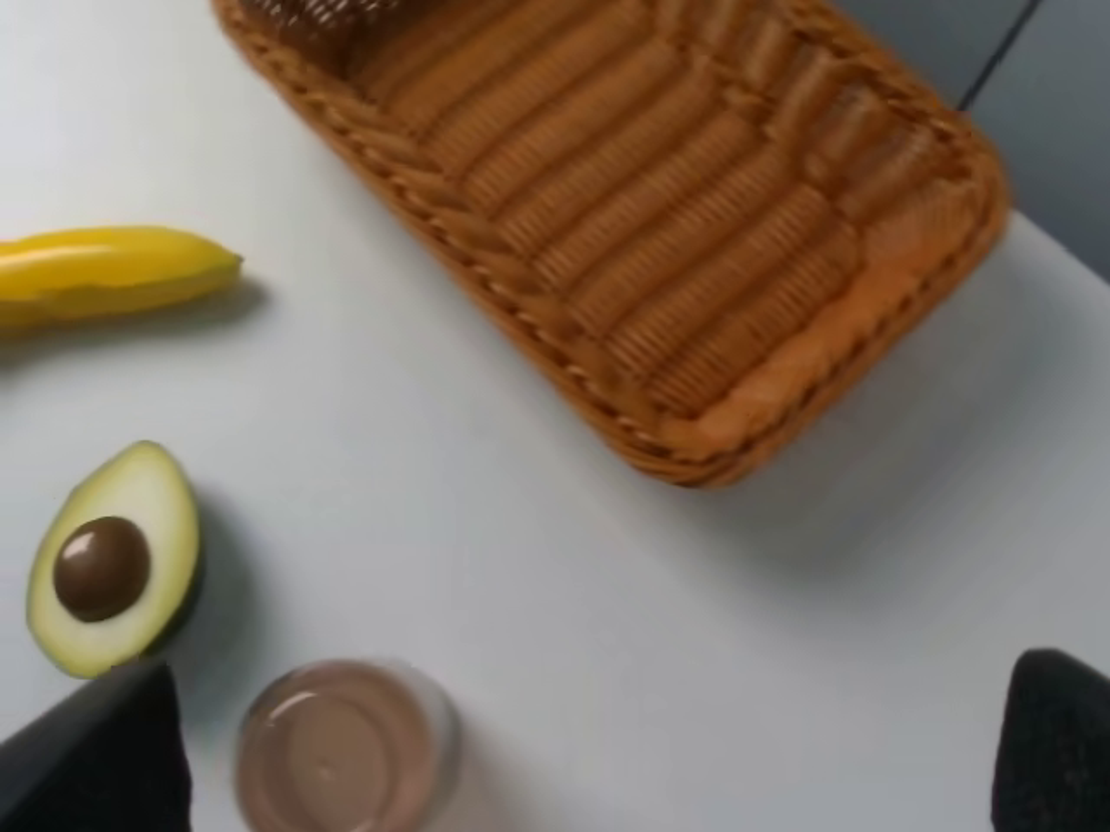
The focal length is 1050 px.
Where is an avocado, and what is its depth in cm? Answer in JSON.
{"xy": [110, 564], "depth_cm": 39.1}
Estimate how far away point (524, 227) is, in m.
0.475
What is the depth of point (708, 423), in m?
0.433
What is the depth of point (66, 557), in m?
0.392
